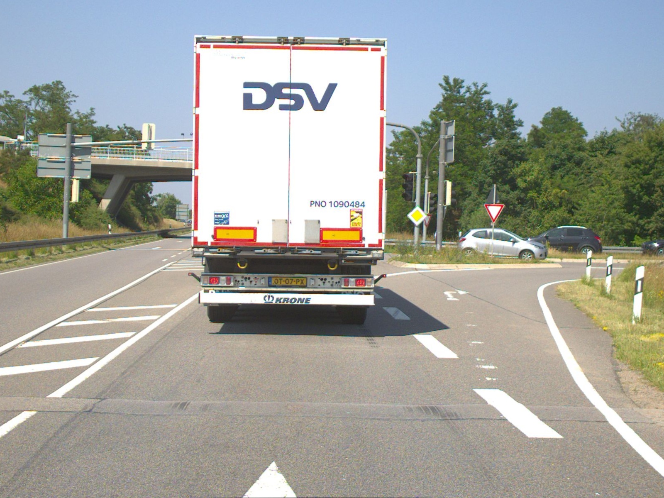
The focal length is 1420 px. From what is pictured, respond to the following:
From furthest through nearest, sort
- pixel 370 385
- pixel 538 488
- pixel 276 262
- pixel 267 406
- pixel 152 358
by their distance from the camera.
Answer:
1. pixel 276 262
2. pixel 152 358
3. pixel 370 385
4. pixel 267 406
5. pixel 538 488

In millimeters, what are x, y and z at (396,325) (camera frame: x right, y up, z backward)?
(964, -1133, -21217)

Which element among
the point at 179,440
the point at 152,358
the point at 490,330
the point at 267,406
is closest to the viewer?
the point at 179,440

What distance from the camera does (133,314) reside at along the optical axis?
895 inches

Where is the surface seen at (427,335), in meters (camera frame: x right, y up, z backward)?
(1.31, -1.18, -19.48)

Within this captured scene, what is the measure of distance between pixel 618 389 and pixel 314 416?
12.5 ft

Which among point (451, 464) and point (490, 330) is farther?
point (490, 330)

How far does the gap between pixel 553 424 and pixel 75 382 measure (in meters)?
4.67

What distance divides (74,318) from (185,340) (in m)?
3.98

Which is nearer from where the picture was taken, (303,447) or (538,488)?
(538,488)

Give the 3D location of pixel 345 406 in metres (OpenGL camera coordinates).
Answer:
(0.12, -1.31, -11.85)

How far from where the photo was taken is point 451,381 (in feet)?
46.2

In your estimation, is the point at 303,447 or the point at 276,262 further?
the point at 276,262

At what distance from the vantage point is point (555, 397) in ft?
42.2

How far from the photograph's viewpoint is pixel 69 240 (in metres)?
58.5

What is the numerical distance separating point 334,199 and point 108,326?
146 inches

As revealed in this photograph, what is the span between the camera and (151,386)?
42.9 ft

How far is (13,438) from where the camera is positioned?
9.75 metres

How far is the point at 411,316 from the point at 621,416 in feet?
39.8

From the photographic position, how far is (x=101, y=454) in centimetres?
916

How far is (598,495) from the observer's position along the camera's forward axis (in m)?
8.22

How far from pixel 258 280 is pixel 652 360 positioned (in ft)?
22.3

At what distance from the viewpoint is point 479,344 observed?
724 inches
